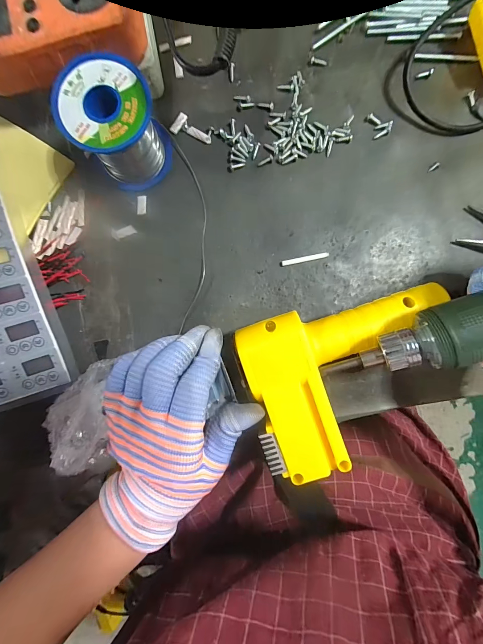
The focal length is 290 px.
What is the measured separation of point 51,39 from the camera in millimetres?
196

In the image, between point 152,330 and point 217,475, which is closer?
point 217,475

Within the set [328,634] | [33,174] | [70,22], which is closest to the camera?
[328,634]

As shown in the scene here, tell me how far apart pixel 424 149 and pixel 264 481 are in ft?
1.096

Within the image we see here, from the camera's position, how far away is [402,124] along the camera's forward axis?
256 millimetres

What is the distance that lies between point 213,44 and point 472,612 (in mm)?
440

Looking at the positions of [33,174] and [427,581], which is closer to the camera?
[427,581]

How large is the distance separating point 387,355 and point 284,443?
0.303 ft

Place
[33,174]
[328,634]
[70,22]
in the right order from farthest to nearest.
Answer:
1. [33,174]
2. [70,22]
3. [328,634]

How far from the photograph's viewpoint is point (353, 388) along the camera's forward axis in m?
0.251

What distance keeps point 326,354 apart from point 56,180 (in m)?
0.273

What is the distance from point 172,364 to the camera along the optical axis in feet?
0.649

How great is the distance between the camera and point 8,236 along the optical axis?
0.248 metres

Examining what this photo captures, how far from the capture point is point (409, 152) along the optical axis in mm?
256

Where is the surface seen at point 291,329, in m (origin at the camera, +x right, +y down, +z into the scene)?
(0.035, 0.005, 0.206)

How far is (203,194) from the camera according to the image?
25.9cm

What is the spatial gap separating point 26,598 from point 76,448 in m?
0.098

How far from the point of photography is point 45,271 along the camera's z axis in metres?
0.254

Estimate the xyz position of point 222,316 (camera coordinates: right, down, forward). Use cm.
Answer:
(-1.6, -0.4, 25.3)

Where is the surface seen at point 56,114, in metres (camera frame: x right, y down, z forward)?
(-0.127, -0.142, 0.200)

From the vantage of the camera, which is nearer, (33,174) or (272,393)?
(272,393)

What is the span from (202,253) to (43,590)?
0.868 feet

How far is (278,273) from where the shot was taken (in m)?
0.254
